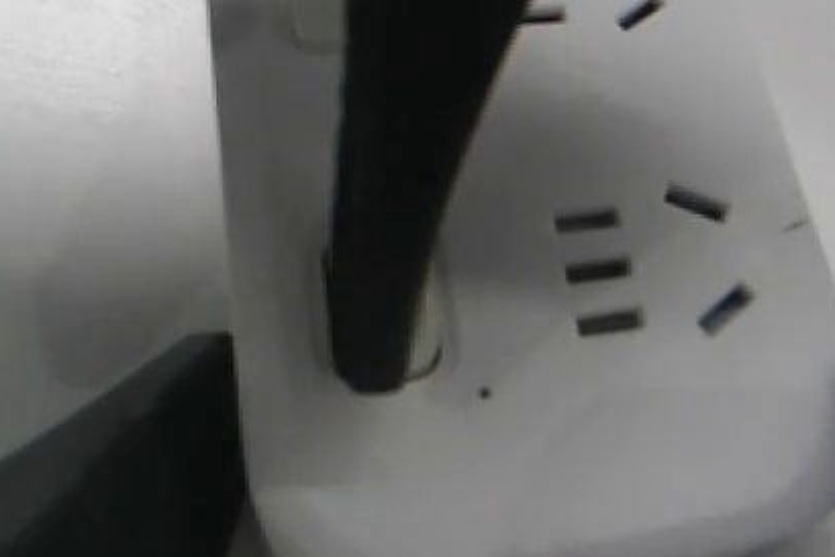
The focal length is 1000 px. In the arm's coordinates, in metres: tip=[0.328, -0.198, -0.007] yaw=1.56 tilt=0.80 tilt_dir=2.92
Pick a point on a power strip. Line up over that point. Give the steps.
Power strip: at (570, 456)
Going straight down, the gripper lands at: (559, 450)
Error right in the image ≈ -0.002 m
Error up in the image ≈ -0.003 m
Image right, in the arm's axes = (cos(yaw), sin(yaw)) = (cos(1.56), sin(1.56)) = (0.011, 1.000)
Image up, in the arm's axes = (-sin(yaw), cos(yaw)) = (-1.000, 0.011)
Move = error right × image right + error up × image up = -0.002 × (0.011, 1.000) + (-0.003) × (-1.000, 0.011) = (0.003, -0.002) m
Target = tip + move = (0.328, -0.198) + (0.003, -0.002) = (0.331, -0.200) m
Distance to move = √(0.003² + (-0.002)²) = 0.004 m
Lined up already (within 0.02 m)? 0.004 < 0.02, so yes
